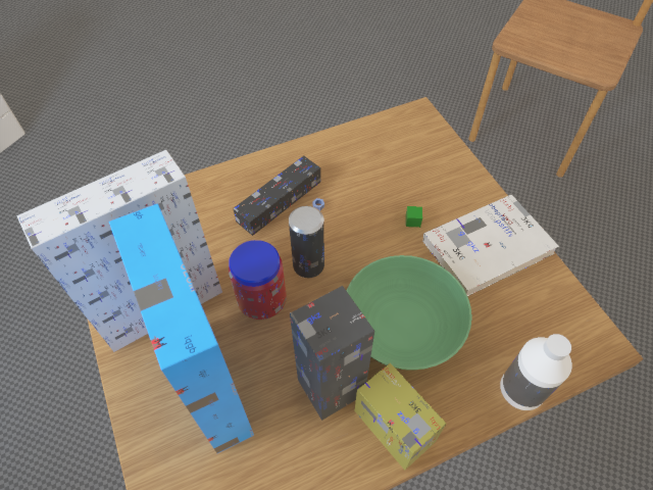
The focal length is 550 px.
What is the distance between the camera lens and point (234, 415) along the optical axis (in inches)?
26.68

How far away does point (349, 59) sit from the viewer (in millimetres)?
2625

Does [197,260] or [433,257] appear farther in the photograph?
[433,257]

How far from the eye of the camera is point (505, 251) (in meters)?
0.92

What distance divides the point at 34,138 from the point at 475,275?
213.0 centimetres

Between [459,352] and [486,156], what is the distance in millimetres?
1587

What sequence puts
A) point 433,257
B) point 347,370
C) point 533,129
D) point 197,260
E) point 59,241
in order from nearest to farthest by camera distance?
point 59,241 → point 347,370 → point 197,260 → point 433,257 → point 533,129

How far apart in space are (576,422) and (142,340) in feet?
4.48

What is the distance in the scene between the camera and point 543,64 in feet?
6.20

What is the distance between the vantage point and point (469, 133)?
2343mm

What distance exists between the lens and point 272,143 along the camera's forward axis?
2.31 meters

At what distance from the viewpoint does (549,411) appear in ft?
5.47

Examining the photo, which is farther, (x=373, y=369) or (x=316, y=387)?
(x=373, y=369)

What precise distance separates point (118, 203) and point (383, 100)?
1.98 m

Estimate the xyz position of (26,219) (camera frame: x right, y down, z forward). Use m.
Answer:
(-0.345, -0.029, 0.629)

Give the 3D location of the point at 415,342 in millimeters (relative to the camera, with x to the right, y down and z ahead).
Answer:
(138, 150, 846)

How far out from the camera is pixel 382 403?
2.312 feet

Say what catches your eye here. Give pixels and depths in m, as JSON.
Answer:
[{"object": "box", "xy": [180, 327], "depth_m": 0.527}, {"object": "bowl", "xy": [412, 310], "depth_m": 0.877}, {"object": "jar", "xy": [257, 279], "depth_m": 0.779}]
